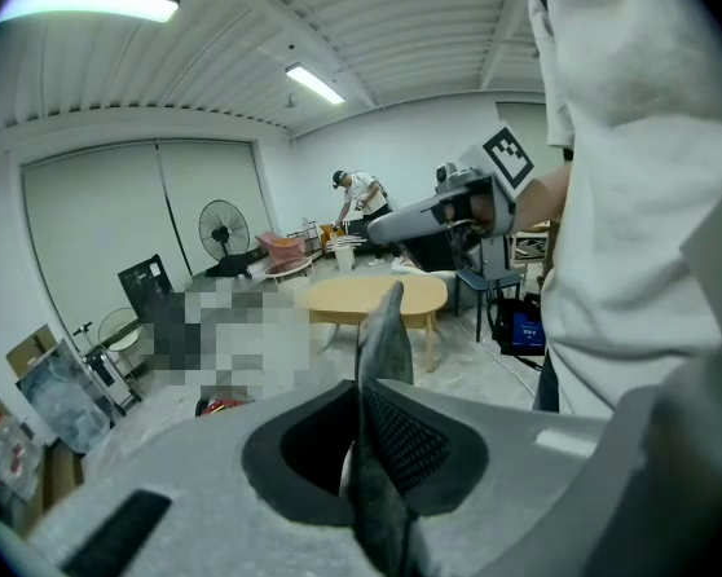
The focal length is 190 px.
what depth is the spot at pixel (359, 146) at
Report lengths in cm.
339.7 cm
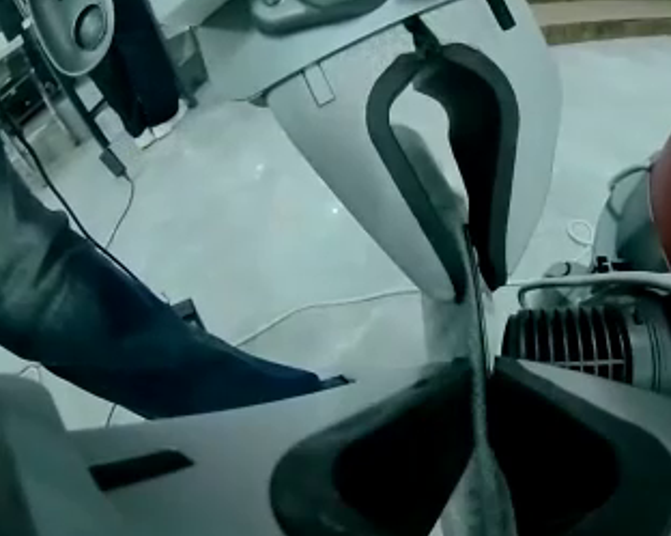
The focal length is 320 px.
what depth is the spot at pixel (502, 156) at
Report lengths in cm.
11.0 cm
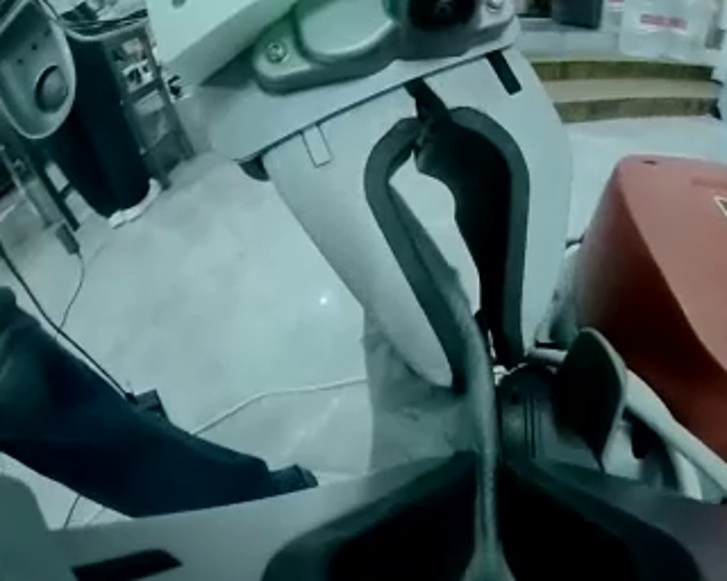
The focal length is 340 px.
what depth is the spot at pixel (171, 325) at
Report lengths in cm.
92.0 cm
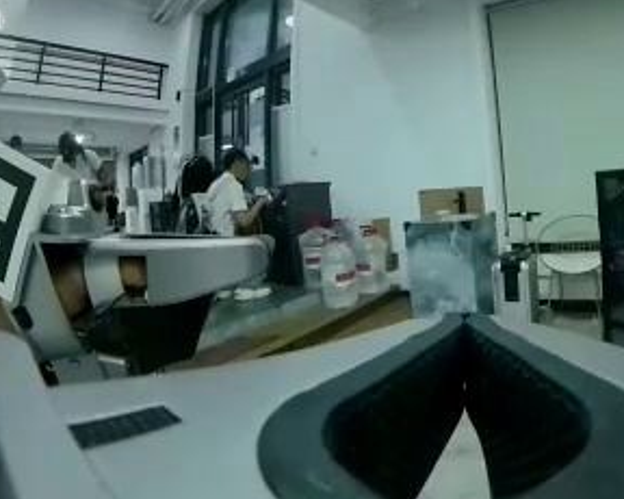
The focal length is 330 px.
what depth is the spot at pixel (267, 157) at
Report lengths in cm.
498.0 cm
